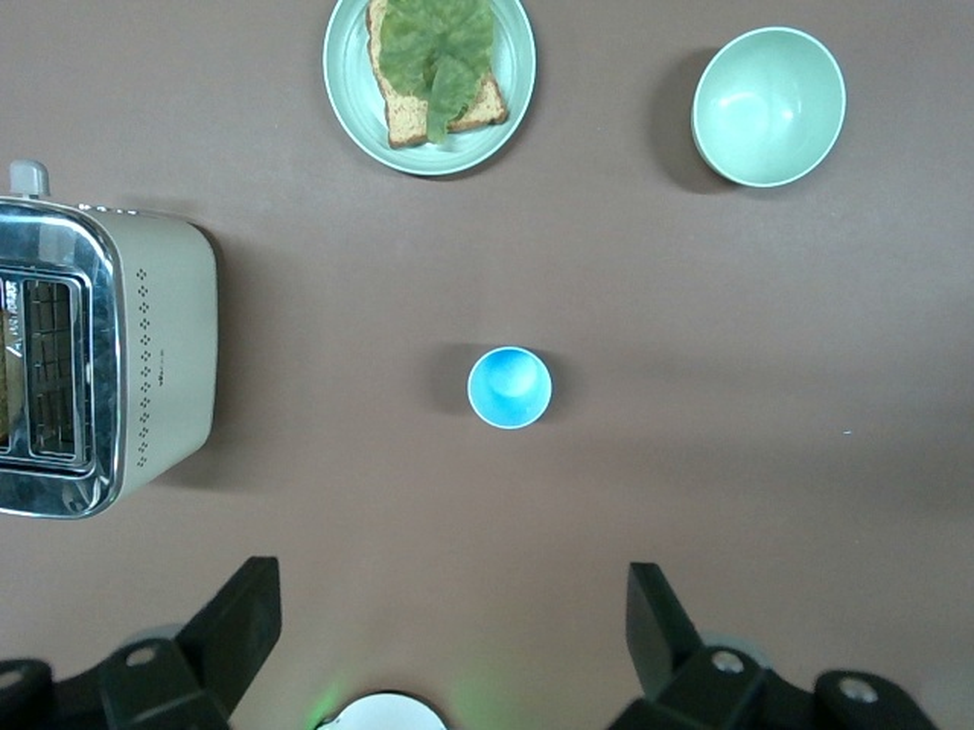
**Question:** Horizontal alignment with the toaster requires moving which way, left or right?
**Answer:** left

**Question:** The toaster — depth?
**Answer:** 44.1 cm

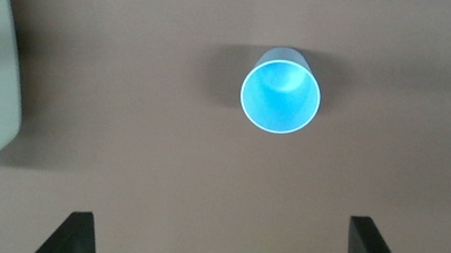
**Question:** Horizontal alignment with the sky-blue cup at (x=280, y=90) requires moving which way, left or right?
**Answer:** right

**Question:** The sky-blue cup at (x=280, y=90) — depth?
**Answer:** 50.5 cm

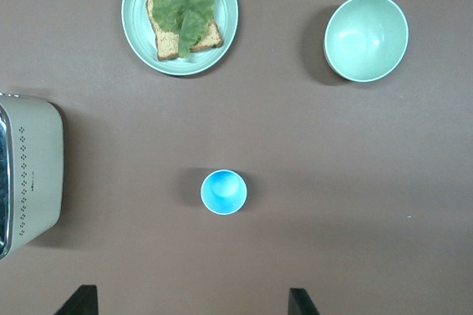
**Question:** Horizontal alignment with the toaster requires moving which way, left or right?
**Answer:** left

**Question:** The toaster — depth?
**Answer:** 44.1 cm

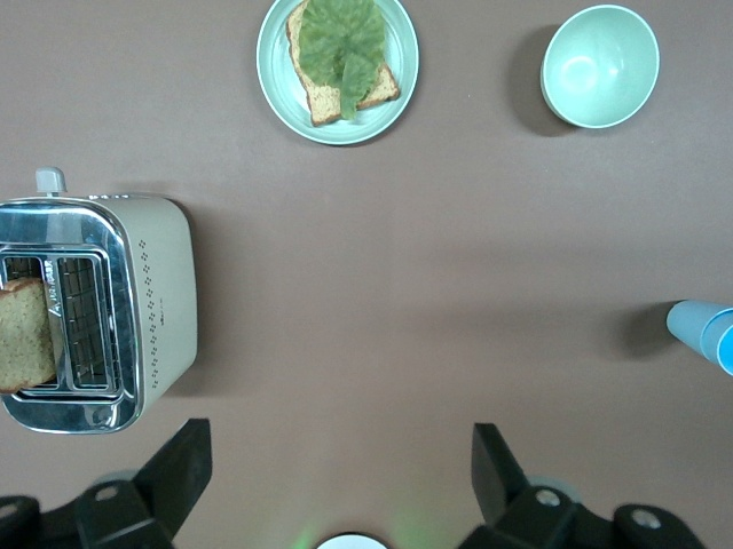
**Question:** Horizontal alignment with the toaster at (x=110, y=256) requires moving which way, left or right?
**Answer:** left

**Question:** The toaster — depth?
**Answer:** 43.6 cm

